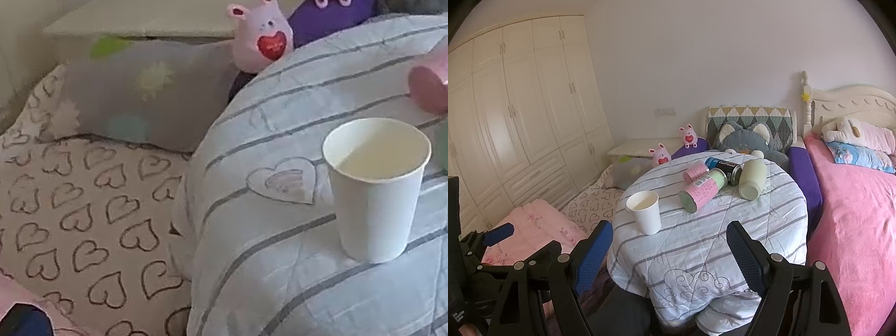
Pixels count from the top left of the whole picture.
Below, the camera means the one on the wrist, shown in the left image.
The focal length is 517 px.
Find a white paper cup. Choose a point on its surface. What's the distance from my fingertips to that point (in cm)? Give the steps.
Where the fingertips would meet: at (261, 295), depth ≈ 13.1 cm
White paper cup: at (376, 189), depth ≈ 31.5 cm
Forward = object depth - fingertip depth = 31.5 - 13.1 = 18.4 cm
Right of the fingertips ≈ 7.1 cm
Down from the fingertips ≈ -1.7 cm
Total distance = √(forward² + right² + down²) = √(18.4² + 7.1² + (-1.7)²) = 19.8 cm
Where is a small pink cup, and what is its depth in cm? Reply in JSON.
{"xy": [446, 75], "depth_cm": 48.3}
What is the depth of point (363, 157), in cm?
35.4
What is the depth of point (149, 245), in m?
1.019
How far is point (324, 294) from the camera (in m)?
0.355
